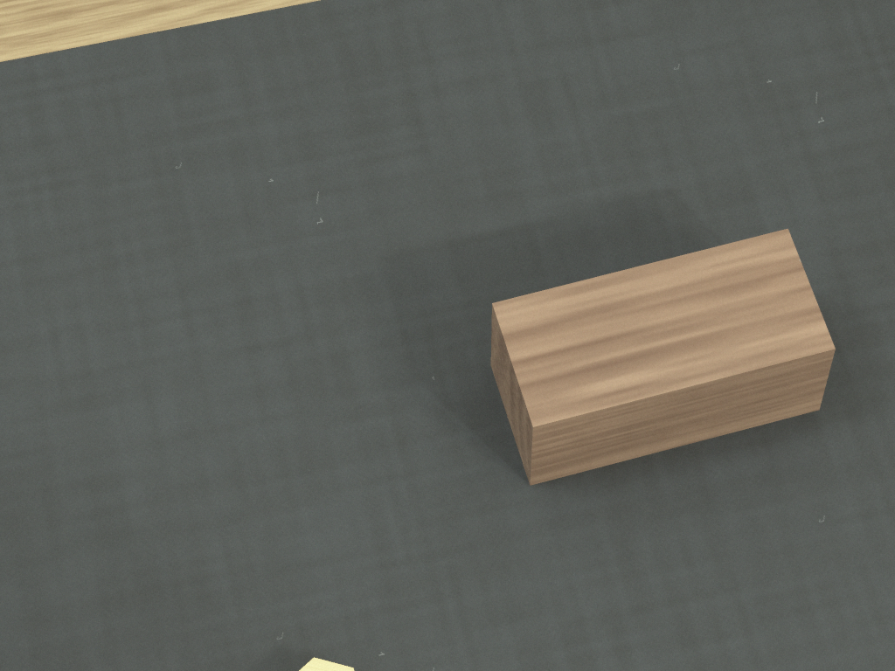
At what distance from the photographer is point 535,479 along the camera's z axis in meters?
0.765

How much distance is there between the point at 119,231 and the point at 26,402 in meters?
0.061

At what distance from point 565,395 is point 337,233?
10.4 centimetres

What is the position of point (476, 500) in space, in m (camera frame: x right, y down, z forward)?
(0.008, 0.046, 0.766)

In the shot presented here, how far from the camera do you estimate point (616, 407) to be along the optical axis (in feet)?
2.422

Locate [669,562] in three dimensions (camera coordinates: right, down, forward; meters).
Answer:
(0.061, 0.063, 0.757)

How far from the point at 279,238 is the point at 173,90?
0.062 meters

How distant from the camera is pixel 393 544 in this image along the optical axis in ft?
2.492

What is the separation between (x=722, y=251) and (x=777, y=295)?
0.066ft

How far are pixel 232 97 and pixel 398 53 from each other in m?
0.053

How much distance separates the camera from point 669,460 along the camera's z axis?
0.771 m

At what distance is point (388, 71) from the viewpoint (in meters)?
0.832

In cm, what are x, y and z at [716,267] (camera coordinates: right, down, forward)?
(7.4, -1.9, 75.7)

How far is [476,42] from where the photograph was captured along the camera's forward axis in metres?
0.837

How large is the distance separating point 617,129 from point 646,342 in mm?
99

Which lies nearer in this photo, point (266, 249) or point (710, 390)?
point (710, 390)

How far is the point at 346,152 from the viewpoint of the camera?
819mm

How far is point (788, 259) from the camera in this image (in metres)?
0.758

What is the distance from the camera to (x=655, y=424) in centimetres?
75.5

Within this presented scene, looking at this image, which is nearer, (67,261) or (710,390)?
(710,390)

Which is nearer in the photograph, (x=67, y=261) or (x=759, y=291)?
(x=759, y=291)
